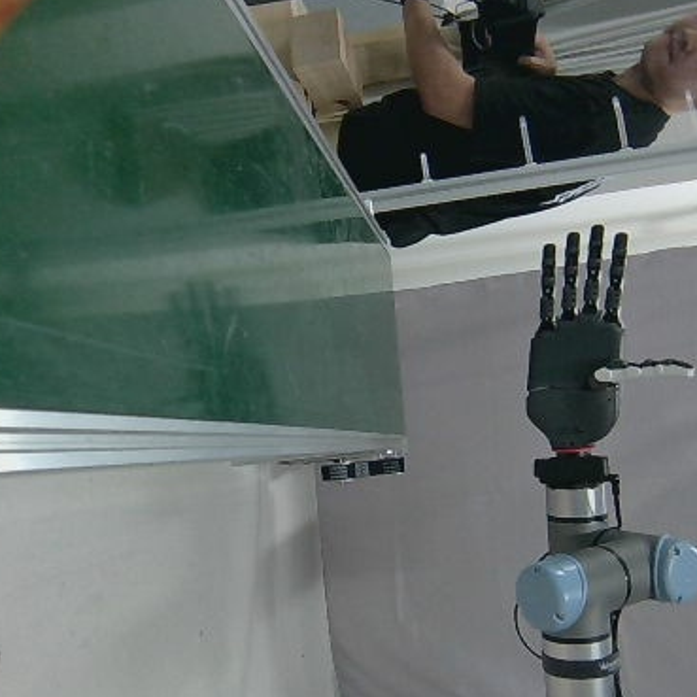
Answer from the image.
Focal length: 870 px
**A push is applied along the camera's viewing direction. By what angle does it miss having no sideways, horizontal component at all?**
81 deg

